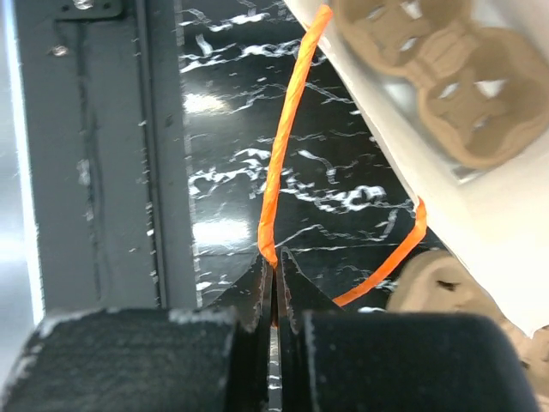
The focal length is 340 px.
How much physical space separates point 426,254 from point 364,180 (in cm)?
9.6

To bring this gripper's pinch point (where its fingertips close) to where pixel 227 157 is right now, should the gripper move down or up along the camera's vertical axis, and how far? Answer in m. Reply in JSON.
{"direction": "up", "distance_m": 0.074}

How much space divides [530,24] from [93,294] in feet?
1.561

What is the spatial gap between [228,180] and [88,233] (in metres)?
0.155

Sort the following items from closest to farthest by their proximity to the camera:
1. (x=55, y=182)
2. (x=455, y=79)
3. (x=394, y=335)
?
(x=394, y=335) → (x=455, y=79) → (x=55, y=182)

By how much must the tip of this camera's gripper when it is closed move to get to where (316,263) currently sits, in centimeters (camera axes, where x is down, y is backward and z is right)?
(3.8, -20.9, 4.3)

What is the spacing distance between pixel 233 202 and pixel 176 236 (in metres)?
0.071

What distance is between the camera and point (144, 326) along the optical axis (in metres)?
0.033

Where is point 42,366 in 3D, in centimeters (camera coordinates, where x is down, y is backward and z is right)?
(1.5, -3.1, -2.2)

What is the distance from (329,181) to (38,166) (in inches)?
11.87

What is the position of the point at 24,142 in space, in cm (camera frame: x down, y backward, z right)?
(-6.9, -34.0, -26.0)

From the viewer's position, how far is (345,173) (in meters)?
0.355

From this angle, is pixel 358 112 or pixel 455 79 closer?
pixel 455 79

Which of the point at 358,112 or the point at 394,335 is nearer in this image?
the point at 394,335

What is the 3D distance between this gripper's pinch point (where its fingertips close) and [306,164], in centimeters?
21.7

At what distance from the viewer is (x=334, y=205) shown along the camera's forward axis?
356mm

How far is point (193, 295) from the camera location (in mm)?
358

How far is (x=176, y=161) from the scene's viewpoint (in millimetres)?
352

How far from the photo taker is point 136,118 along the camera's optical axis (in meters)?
0.345

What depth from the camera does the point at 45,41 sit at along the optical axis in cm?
33.6

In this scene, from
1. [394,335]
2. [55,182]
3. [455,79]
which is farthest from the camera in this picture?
[55,182]

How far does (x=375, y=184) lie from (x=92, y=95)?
1.007 ft

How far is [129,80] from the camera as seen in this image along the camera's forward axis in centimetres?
34.2

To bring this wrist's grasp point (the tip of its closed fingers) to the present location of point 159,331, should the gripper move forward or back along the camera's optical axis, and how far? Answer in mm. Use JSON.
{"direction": "back", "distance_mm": 116}

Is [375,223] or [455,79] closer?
[455,79]

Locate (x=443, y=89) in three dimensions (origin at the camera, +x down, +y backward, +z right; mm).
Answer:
(-108, -301, 149)

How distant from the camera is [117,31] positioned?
1.113ft
